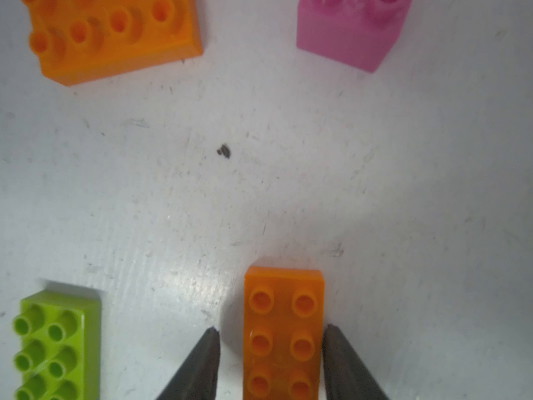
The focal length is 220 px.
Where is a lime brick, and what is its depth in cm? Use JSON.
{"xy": [58, 342], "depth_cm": 9.7}
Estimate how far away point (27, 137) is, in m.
0.101
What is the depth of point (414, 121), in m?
0.083
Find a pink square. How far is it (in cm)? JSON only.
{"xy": [351, 31], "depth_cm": 6.7}
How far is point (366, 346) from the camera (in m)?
0.093
